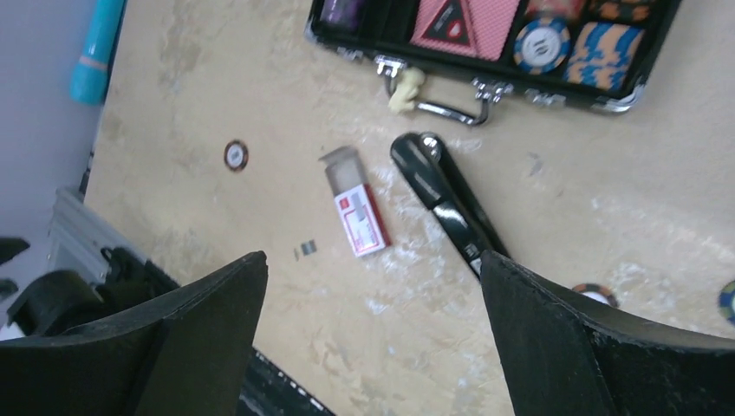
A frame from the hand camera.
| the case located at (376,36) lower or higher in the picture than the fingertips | Higher. |
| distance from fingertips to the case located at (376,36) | 27.7 centimetres. |
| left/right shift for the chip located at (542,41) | Right 13.2 centimetres. |
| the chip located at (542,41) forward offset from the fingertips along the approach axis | 21.1 centimetres. |
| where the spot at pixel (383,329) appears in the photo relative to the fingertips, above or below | Below. |
